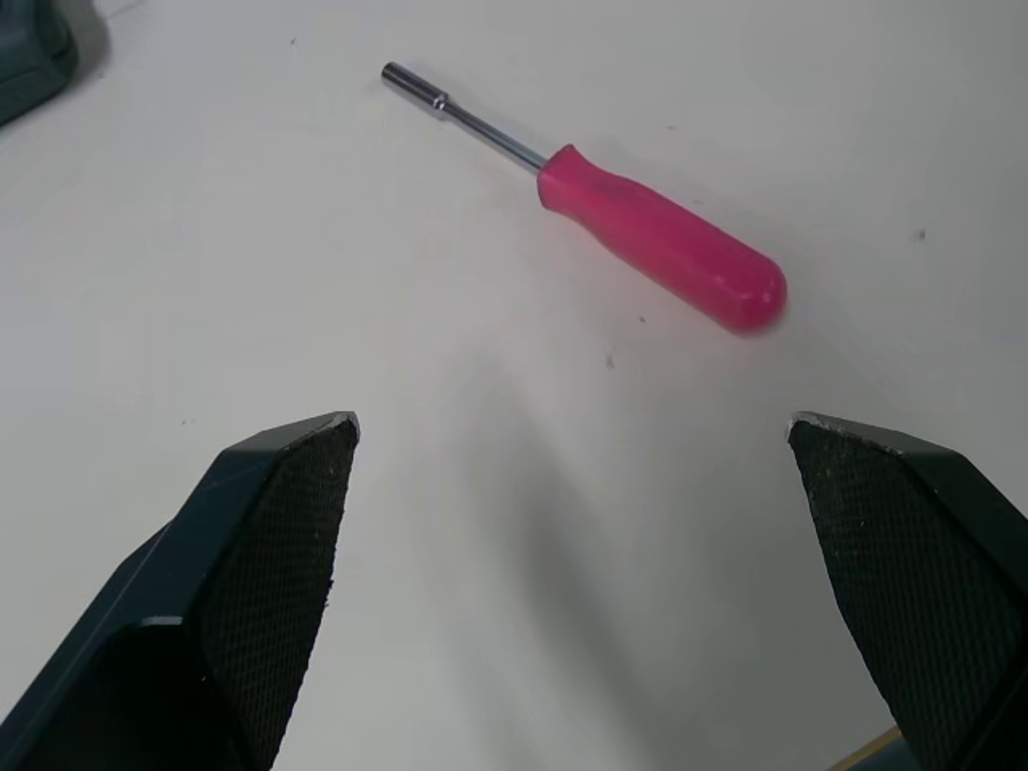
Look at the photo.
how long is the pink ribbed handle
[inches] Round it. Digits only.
3
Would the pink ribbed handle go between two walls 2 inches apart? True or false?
True
